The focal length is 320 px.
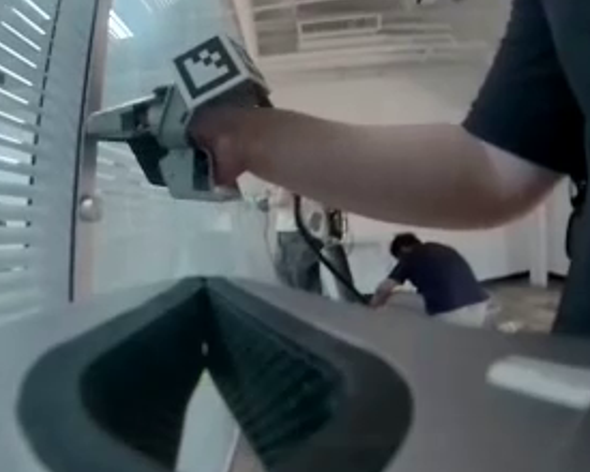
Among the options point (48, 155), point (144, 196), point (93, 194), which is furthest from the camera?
point (144, 196)

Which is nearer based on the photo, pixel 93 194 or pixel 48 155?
pixel 48 155

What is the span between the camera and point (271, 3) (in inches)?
126.22

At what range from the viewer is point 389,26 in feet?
10.893

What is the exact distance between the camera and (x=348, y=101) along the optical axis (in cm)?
384.7

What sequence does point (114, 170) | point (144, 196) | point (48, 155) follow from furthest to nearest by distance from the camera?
point (144, 196), point (114, 170), point (48, 155)

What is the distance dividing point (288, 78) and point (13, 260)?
4.133 metres

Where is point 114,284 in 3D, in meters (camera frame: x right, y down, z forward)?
(-0.241, 0.081, 0.421)

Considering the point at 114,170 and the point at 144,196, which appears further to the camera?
the point at 144,196

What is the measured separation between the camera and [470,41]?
134.25 inches

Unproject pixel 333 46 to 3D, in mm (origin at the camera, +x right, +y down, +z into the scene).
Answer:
(540, -2025, 3271)

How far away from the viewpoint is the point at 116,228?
421 millimetres

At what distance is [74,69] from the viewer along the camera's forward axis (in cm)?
28.2

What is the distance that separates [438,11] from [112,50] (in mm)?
4263

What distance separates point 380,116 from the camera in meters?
3.834

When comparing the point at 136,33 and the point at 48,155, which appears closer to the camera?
the point at 48,155

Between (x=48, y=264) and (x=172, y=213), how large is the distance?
37.9cm

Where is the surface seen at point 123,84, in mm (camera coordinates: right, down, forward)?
(-258, -225, 410)

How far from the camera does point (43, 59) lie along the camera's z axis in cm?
23.1

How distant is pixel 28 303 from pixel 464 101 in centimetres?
453.2

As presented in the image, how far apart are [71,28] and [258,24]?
4.030 metres

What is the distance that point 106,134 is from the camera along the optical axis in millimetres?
305

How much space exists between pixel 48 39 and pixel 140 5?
0.297m
